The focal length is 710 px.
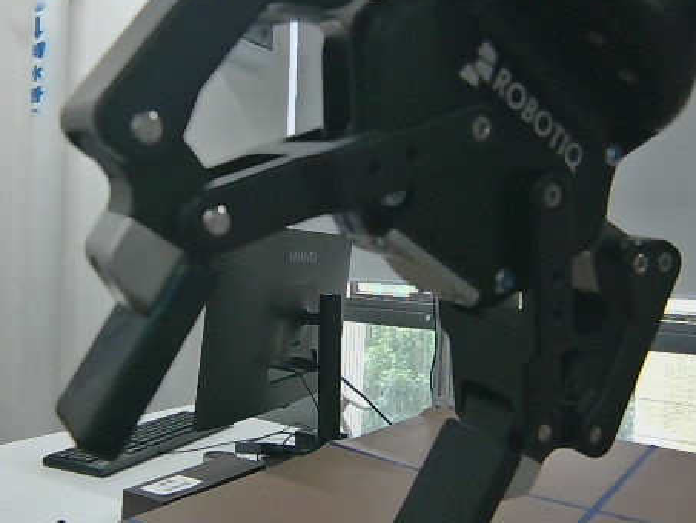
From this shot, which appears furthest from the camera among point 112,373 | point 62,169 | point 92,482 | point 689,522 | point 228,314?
point 62,169

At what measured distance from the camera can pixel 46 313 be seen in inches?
98.84

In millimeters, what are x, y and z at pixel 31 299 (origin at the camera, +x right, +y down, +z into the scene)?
(-1129, 134, 2486)

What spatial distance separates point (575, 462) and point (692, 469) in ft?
0.55

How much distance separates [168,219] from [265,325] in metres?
1.07

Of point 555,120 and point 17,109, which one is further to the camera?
point 17,109

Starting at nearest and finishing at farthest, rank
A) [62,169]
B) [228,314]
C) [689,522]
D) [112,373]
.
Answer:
[112,373] < [689,522] < [228,314] < [62,169]

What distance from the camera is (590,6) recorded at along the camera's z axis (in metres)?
0.14

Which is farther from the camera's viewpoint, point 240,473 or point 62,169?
point 62,169

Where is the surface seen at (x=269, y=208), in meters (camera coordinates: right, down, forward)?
(-0.015, -0.010, 0.135)

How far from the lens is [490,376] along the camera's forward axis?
0.18 metres

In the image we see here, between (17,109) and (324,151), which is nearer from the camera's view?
(324,151)

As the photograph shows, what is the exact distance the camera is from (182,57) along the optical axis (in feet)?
0.40

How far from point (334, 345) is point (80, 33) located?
1893mm

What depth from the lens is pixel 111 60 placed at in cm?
12.3

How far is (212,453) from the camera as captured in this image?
1.20 m

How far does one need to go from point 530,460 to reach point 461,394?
2.4cm

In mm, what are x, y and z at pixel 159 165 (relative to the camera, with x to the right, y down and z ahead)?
(-33, -17, 123)

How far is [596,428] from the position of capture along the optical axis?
0.19 metres

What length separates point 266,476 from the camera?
0.95m

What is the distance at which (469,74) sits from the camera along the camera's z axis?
0.15 meters

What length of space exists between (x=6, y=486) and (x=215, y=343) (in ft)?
1.46

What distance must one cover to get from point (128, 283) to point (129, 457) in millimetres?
1275
